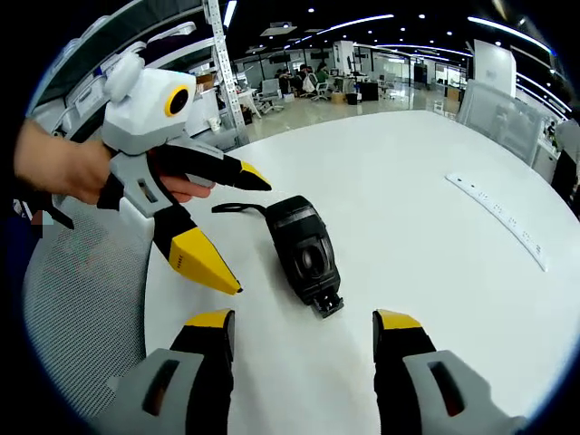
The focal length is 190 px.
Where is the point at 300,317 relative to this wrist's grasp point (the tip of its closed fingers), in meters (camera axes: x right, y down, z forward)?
(-0.001, 0.033, 0.049)

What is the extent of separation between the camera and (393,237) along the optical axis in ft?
0.728

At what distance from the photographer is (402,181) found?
0.299 m

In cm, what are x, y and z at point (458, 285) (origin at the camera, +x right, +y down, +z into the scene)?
(18.4, 7.4, 15.5)

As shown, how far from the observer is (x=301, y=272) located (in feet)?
0.524

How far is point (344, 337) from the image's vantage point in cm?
15.3

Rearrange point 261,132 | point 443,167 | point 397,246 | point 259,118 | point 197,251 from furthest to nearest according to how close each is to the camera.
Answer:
point 259,118
point 261,132
point 443,167
point 397,246
point 197,251

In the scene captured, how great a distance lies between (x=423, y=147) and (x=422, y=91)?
575.1cm

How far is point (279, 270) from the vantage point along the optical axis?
8.59 inches

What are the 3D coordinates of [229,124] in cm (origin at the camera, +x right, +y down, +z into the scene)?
(-40.0, -57.2, 98.0)

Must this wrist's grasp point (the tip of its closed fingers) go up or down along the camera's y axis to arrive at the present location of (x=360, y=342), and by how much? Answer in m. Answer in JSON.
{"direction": "down", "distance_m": 0.049}

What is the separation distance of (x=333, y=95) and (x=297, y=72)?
68.69 inches

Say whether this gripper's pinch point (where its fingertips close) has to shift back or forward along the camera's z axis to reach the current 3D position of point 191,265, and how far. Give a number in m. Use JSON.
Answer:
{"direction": "back", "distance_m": 0.031}

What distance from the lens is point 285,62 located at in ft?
14.324

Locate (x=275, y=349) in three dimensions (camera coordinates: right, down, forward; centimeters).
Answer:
(-2.2, 12.1, 15.3)

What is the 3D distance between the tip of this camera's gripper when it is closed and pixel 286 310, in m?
0.065

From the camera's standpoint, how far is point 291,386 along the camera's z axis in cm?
12.5

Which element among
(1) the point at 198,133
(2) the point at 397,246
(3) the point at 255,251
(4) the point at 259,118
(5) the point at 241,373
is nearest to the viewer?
(5) the point at 241,373

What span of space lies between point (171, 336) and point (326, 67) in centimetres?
616.8

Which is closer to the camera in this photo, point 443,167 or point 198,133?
point 443,167

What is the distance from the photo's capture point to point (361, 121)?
0.557m

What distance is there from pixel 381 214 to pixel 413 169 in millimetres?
160

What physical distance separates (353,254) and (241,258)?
0.461 feet

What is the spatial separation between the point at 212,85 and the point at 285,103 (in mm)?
4093

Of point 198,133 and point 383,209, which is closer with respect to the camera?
point 383,209

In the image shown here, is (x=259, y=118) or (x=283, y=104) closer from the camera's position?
(x=259, y=118)

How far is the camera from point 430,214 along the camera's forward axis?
0.778 feet
